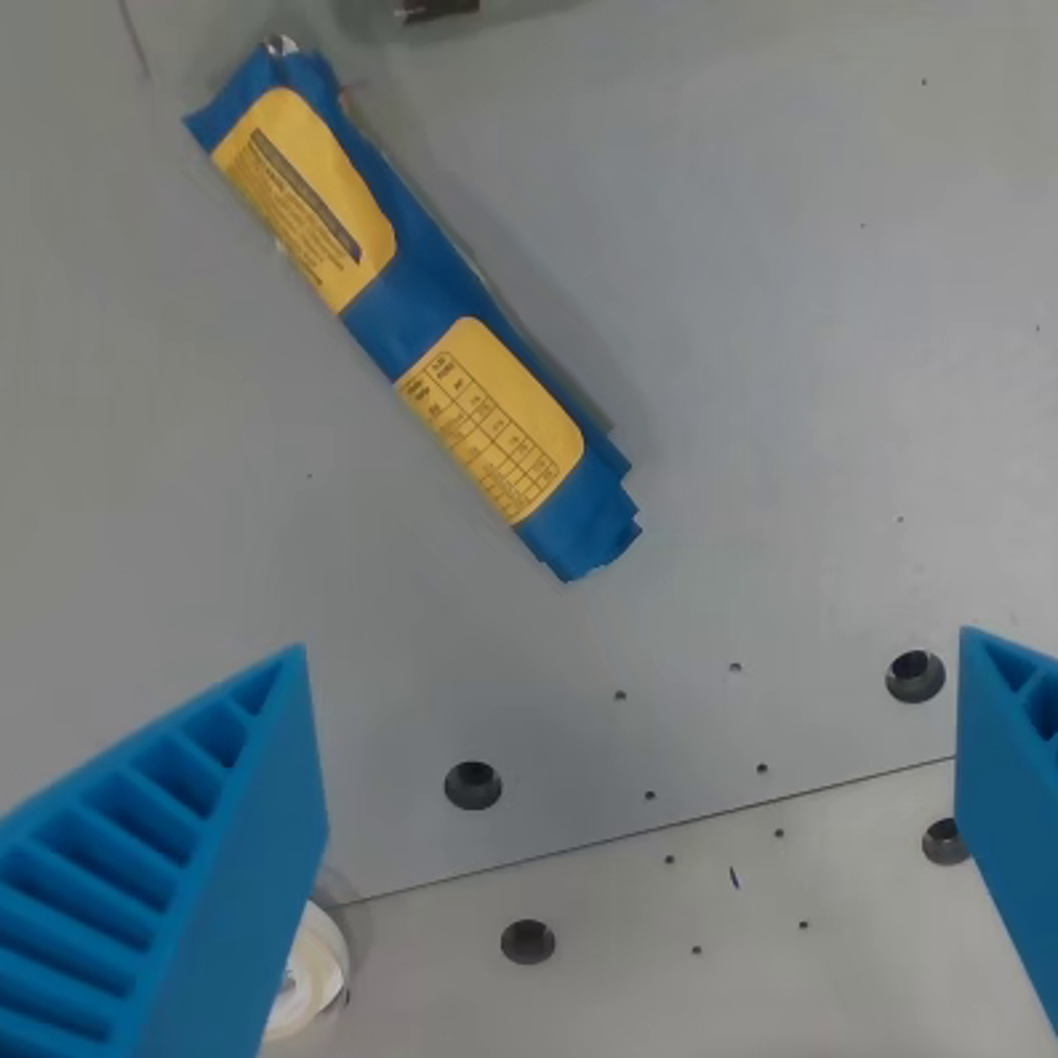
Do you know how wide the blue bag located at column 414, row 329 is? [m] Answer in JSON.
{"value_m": 0.036}
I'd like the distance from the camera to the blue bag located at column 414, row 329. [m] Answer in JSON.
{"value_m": 0.406}
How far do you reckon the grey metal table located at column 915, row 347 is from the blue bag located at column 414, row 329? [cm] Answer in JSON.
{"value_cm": 13.9}
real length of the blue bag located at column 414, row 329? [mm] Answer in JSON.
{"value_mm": 152}
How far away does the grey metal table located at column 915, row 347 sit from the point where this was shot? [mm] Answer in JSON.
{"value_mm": 446}
